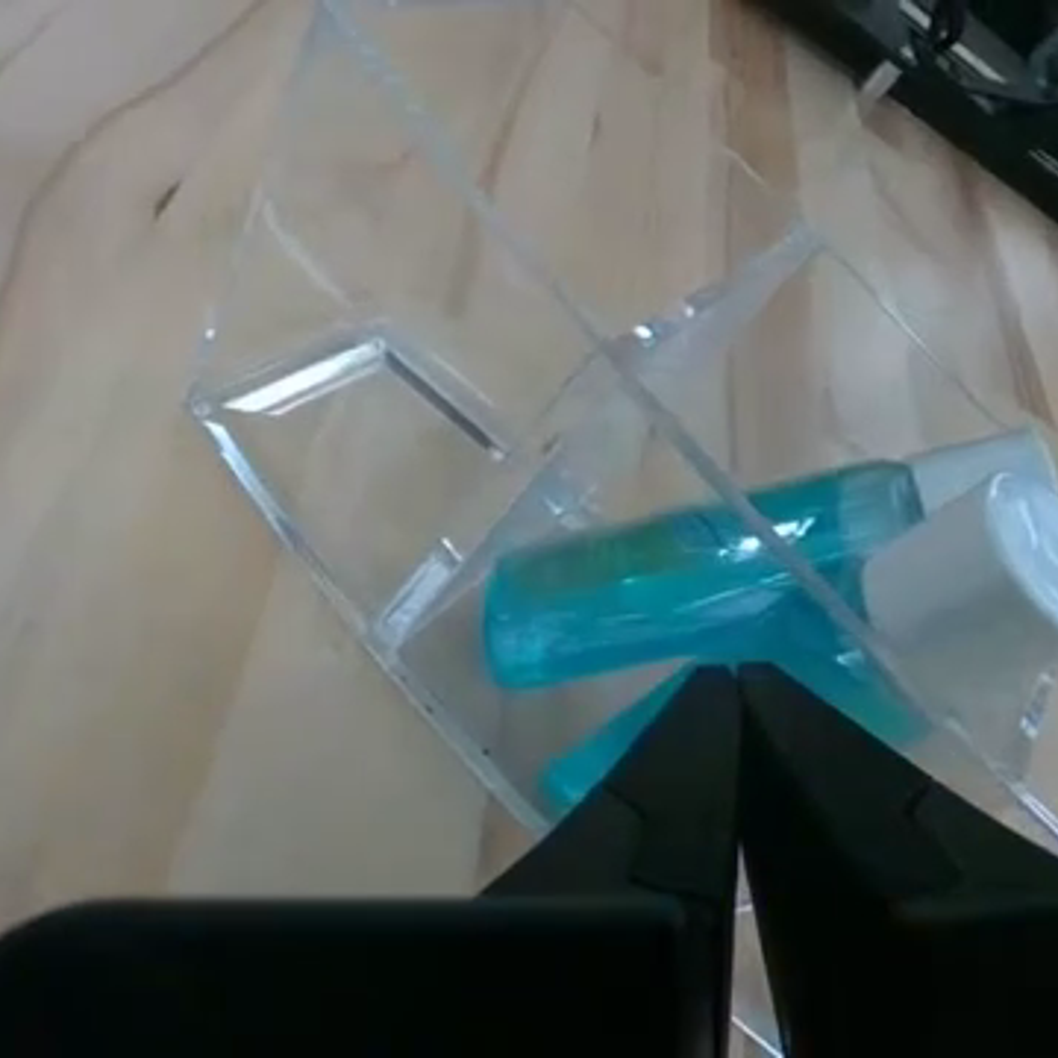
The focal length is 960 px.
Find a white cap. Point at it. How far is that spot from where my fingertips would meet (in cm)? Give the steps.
Where the fingertips would meet: at (743, 704), depth ~ 11.0 cm
White cap: at (991, 598), depth ~ 10.3 cm
Ahead = object depth - fingertip depth = 10.3 - 11.0 = -0.7 cm
Right of the fingertips ~ 2.6 cm
Down from the fingertips ~ -1.3 cm
Total distance = sqrt(ahead**2 + right**2 + down**2) = sqrt((-0.7)**2 + 2.6**2 + (-1.3)**2) = 3.0 cm
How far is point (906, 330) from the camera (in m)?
0.356
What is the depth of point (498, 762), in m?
0.165
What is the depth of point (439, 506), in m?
0.189
